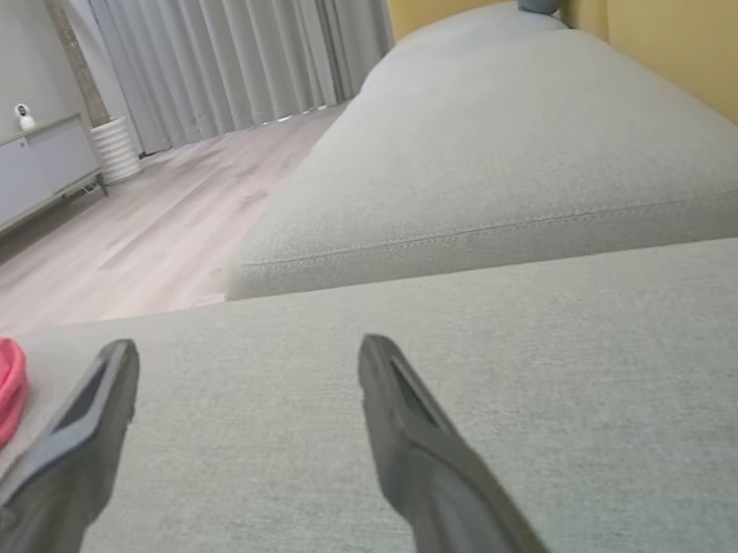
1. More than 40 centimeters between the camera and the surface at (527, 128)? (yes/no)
Yes.
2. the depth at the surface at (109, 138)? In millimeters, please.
3150 millimeters.
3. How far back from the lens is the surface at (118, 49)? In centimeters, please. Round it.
367 centimeters.
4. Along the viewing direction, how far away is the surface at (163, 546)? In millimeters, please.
207 millimeters.
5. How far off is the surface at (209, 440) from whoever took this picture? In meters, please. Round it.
0.26 meters.
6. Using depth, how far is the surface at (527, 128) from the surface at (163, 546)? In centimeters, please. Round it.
61 centimeters.
